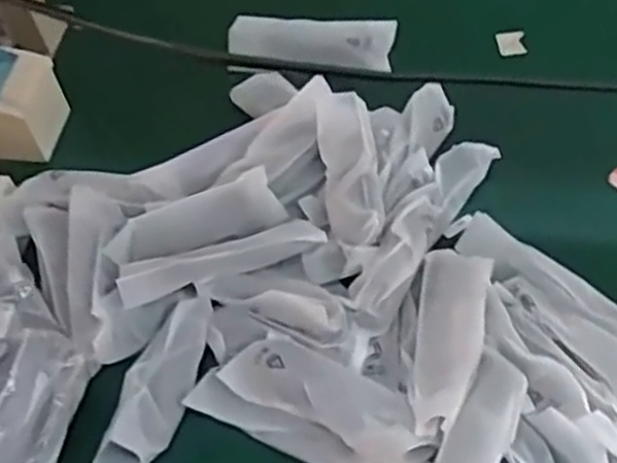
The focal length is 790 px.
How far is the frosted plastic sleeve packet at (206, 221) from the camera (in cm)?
63.3
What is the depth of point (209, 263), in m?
0.602
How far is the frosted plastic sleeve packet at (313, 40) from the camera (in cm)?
78.6
